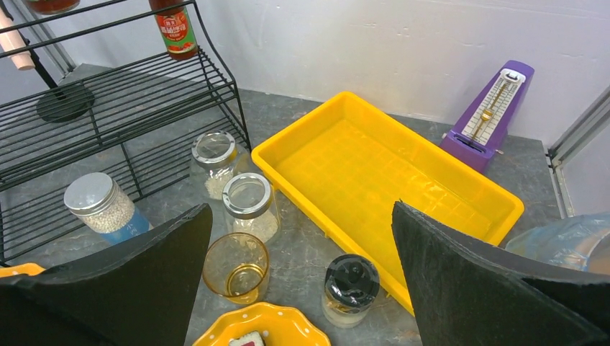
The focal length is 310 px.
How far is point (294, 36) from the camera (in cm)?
60.3
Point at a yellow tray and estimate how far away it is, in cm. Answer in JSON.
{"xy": [346, 161], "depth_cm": 59.1}
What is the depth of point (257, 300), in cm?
41.9
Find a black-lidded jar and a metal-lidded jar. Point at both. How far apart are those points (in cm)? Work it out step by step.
Black-lidded jar: pixel (352, 275), depth ≈ 35.1 cm
Metal-lidded jar: pixel (96, 200), depth ≈ 37.3 cm
Offset in the image plane ≈ 31.8 cm
Depth offset = 37.3 - 35.1 = 2.2 cm
Distance = sqrt(offset in the image plane^2 + depth offset^2) = sqrt(31.8^2 + 2.2^2) = 31.9 cm
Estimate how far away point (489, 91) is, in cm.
47.2
